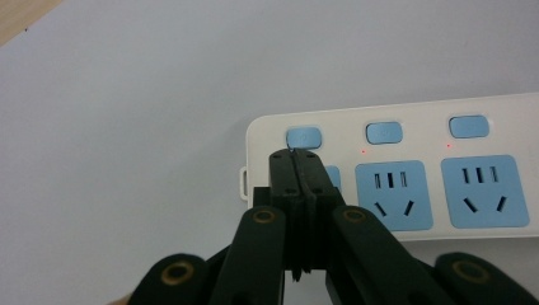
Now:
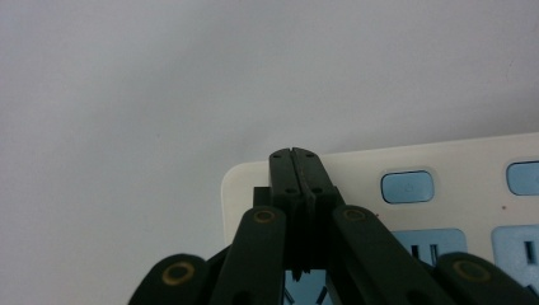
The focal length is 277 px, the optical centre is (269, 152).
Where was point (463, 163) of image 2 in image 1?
[421, 117]
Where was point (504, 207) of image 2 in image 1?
[448, 145]
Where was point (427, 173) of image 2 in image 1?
[397, 123]
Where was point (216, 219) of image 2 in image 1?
[233, 174]
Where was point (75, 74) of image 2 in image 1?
[122, 60]
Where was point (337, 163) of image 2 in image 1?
[334, 116]
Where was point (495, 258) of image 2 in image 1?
[443, 181]
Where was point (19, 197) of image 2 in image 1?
[57, 157]
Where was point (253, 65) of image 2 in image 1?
[270, 59]
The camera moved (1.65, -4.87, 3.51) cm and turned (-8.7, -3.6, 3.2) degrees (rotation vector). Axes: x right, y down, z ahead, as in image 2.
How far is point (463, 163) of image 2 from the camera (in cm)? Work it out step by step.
Same point in image 1: (421, 117)
Lens distortion: small
Corrected for the turn = (421, 117) rotated by (8.7, 3.6, -3.2) degrees = (447, 61)
Parallax in y = 61 − 163 = -102 px
Pixels from centre = 61 − 152 = -91 px
Depth = (focal length × move down − pixels from centre × move ahead) / parallax = (277 × (-4.87) − (-91) × 3.51) / (-102) = (-1348.99 − (-319.41)) / (-102) = -1029.58 / (-102) = 10.1 cm
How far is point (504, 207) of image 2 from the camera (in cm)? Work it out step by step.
Same point in image 1: (448, 145)
Lens distortion: small
Corrected for the turn = (448, 145) rotated by (8.7, 3.6, -3.2) degrees = (476, 90)
Parallax in y = 90 − 207 = -117 px
Pixels from centre = 90 − 152 = -62 px
Depth = (focal length × move down − pixels from centre × move ahead) / parallax = (277 × (-4.87) − (-62) × 3.51) / (-117) = (-1348.99 − (-217.62)) / (-117) = -1131.37 / (-117) = 9.7 cm
